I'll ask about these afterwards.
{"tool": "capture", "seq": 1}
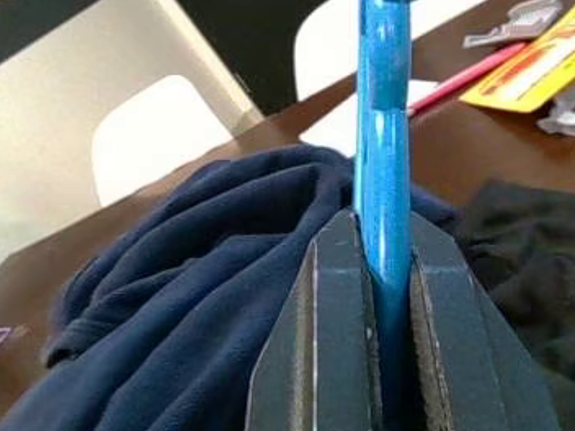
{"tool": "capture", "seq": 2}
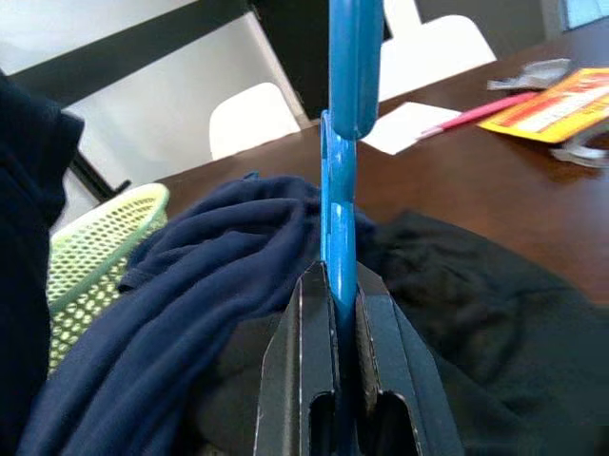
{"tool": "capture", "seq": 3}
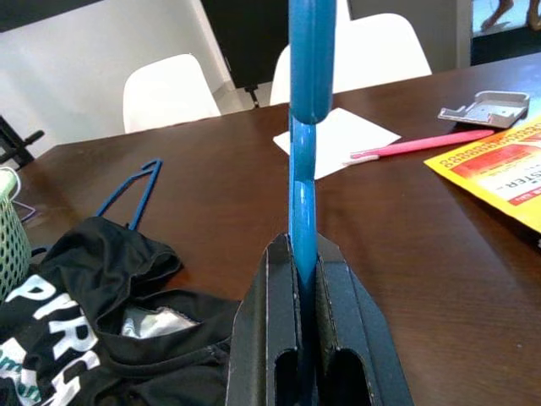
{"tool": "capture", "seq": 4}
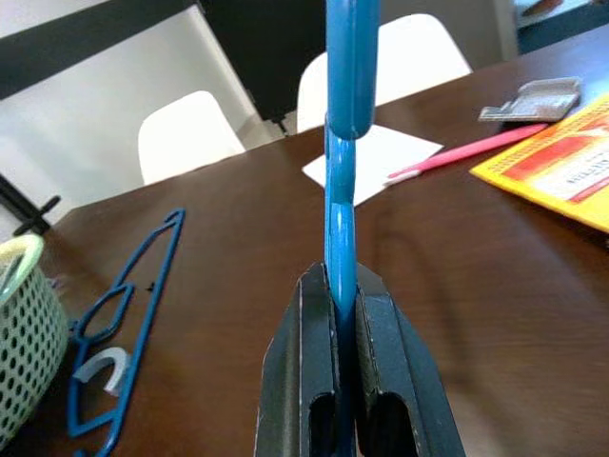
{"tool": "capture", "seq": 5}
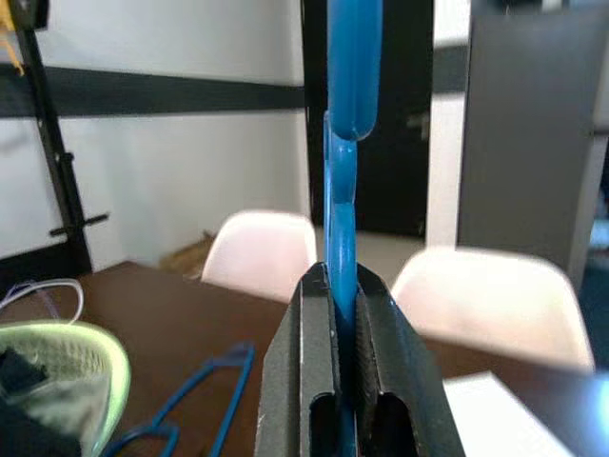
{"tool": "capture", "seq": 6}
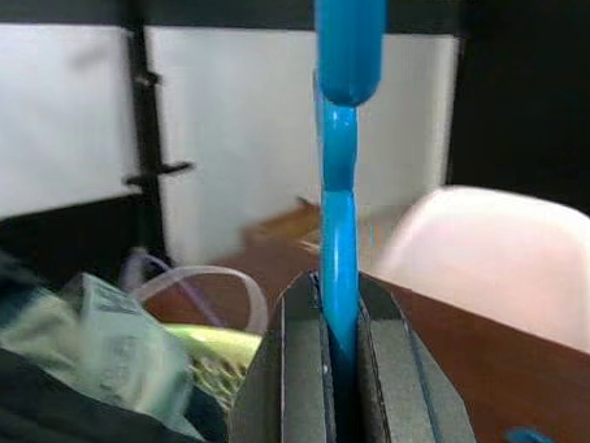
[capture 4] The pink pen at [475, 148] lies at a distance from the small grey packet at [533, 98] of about 8 centimetres.
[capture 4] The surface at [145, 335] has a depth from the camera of 35 centimetres.
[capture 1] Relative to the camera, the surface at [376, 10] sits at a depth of 9 centimetres.
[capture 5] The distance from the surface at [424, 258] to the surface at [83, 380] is 57 centimetres.
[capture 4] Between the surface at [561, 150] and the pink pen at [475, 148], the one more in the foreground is the surface at [561, 150].
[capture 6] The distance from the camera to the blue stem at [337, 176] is 9 centimetres.
